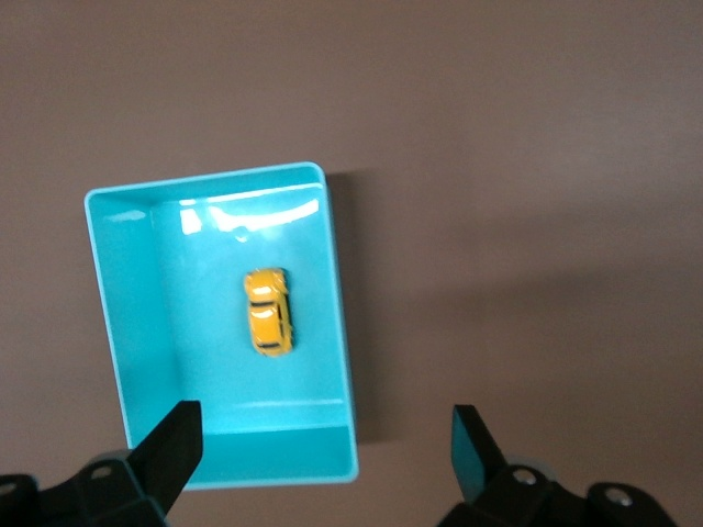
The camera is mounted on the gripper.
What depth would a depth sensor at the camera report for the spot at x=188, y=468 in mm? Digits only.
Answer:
140
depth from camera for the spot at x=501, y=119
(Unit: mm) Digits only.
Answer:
472
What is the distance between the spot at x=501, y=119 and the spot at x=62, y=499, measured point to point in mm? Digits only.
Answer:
491
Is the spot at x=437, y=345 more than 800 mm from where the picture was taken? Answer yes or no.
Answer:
No
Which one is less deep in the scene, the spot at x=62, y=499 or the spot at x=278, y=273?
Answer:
spot at x=62, y=499
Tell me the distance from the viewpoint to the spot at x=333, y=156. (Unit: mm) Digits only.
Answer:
490
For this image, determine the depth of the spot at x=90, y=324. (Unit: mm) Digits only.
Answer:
536
